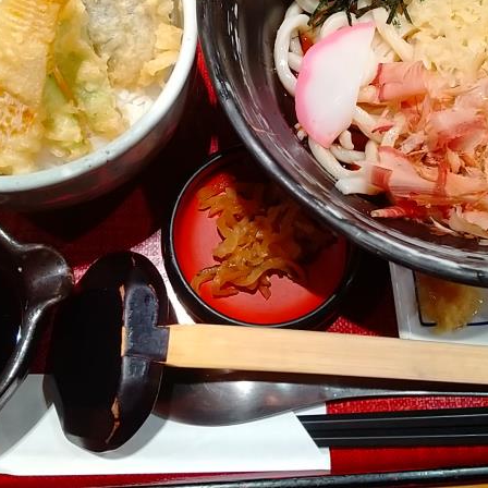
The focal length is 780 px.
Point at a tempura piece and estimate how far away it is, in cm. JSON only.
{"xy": [10, 73], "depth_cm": 25.8}
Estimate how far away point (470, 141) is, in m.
0.283
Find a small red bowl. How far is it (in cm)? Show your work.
Location: (246, 305)
Edge pixels: (174, 207), (329, 320)
Span in pixels = √((329 − 174)² + (320 − 207)²) = 192 px
True span ≈ 7.8 cm
Distance from the camera = focal length × true span ÷ span in pixels = 780 × 7.8 ÷ 192 = 31.7 cm
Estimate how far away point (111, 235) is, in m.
0.328
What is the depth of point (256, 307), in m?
0.314
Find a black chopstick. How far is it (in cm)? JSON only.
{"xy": [462, 436], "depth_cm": 29.2}
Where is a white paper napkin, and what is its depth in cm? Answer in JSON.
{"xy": [149, 447], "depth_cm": 28.5}
